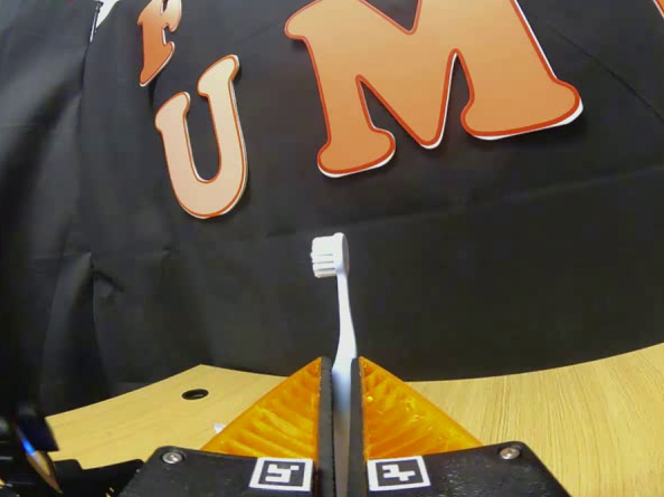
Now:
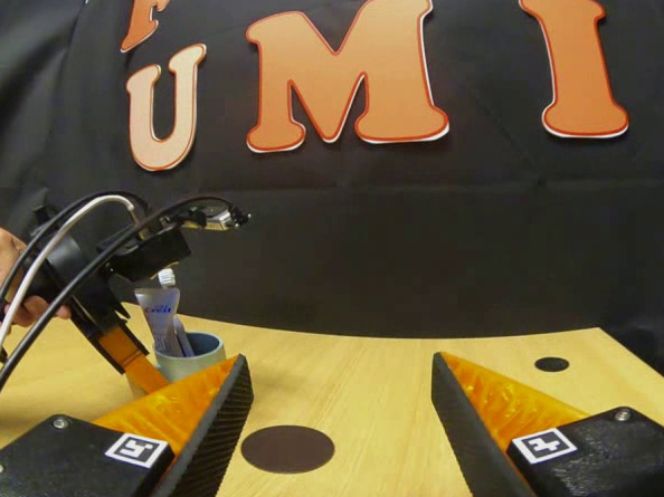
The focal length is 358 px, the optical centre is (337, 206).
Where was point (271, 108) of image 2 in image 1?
[341, 117]
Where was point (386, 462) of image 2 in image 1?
out of view
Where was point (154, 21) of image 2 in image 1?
[170, 44]
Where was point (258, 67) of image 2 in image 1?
[312, 68]
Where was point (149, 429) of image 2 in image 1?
on the gripper
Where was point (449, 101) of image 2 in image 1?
[572, 70]
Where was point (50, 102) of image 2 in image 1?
[75, 154]
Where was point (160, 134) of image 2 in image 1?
[205, 173]
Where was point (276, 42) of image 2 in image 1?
[327, 33]
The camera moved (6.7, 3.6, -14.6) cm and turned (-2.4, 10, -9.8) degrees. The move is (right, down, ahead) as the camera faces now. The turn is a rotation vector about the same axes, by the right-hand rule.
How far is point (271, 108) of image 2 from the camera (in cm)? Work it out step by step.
Match in image 1: (341, 117)
Lens distortion: too large to triangulate
Depth ≈ 60.3 cm
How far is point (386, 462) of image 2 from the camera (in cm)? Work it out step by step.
Match in image 1: out of view, so can't triangulate
Depth ≈ 23.6 cm
